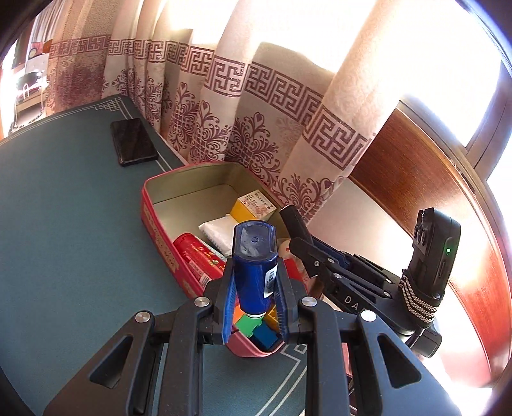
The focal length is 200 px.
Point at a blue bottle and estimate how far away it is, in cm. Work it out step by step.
Pixel: (255, 244)
Edge pixels: (233, 268), (276, 268)
Size in pixels = 276 - 233 = 43 px
Physical size ≈ 2.1 cm
Depth = focal length * physical size / size in pixels = 200 * 2.1 / 43 = 9.8 cm
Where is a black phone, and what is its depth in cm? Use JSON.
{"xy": [134, 146], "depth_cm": 31.5}
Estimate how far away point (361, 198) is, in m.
0.241
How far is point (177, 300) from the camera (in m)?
0.203
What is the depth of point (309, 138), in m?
0.212
